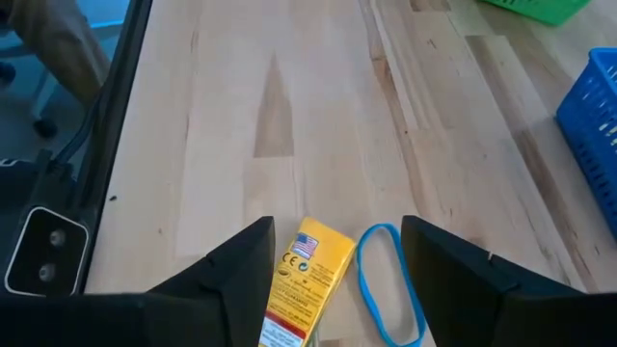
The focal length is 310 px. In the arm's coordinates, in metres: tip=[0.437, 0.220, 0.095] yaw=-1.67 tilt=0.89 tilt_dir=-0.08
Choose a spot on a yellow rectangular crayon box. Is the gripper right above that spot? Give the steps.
Yellow rectangular crayon box: pixel (313, 264)
Going straight down, the gripper lands at: (336, 279)
Gap right in the picture ≈ -0.013 m
Gap up in the picture ≈ 0.008 m
Picture right, in the arm's axes = (cos(yaw), sin(yaw)) = (cos(-1.67), sin(-1.67)) = (-0.099, -0.995)
Picture up, in the arm's axes = (-sin(yaw), cos(yaw)) = (0.995, -0.099)
Move = gap right · picture right + gap up · picture up = -0.013 · (-0.099, -0.995) + 0.008 · (0.995, -0.099) = (0.009, 0.012) m
New position = tip + move = (0.437, 0.220) + (0.009, 0.012) = (0.446, 0.232) m
Length of the move = √(0.009² + 0.012²) = 0.015 m
Lined up (within 0.02 m)? 0.015 < 0.02, so yes
